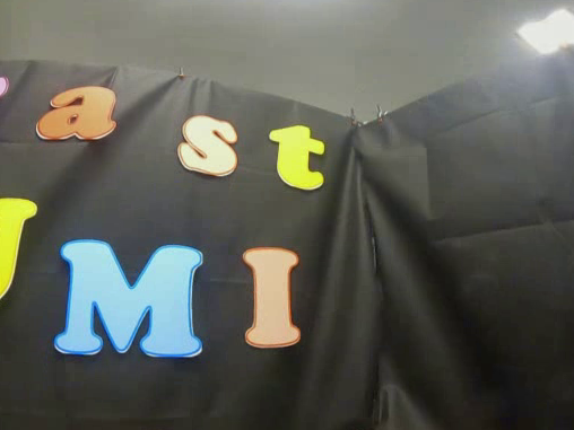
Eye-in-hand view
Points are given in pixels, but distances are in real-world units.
Question: If I drew a straight line from point (351, 202) to point (189, 353), how long would it be? Tell me briefly.
Answer: The distance of point (351, 202) from point (189, 353) is about 31.5 inches.

Question: If I drew a straight line from point (453, 170) to point (201, 192), how long would it be? Tell me briefly.
Answer: The distance of point (453, 170) from point (201, 192) is about 30.0 inches.

Question: If I drew a straight line from point (328, 286) to point (445, 277), how long would it be? Tell me briefly.
Answer: The distance of point (328, 286) from point (445, 277) is about 14.6 inches.

Question: Work out how far point (328, 286) is from the camera's viewpoint. Tell me briefly.
Answer: In camera coordinates, point (328, 286) has a depth of 43.7 inches.

Question: Which one's further back, point (189, 353) or point (225, 176)? Use a full sentence.
Answer: Of the two, point (189, 353) and point (225, 176), the farther is point (225, 176).

Question: What's the distance from my viewpoint to point (201, 192)? Tell me briefly.
Answer: Judging by eye, point (201, 192) is 42.1 inches from the camera.

